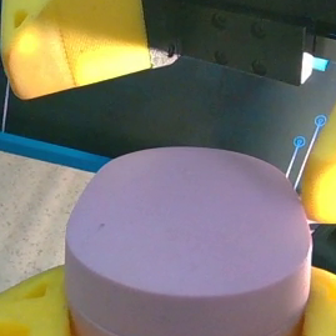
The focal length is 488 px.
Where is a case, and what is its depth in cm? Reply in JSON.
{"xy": [186, 285], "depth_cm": 6.2}
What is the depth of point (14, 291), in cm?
7.7
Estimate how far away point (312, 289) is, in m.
0.078
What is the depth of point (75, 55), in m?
0.143
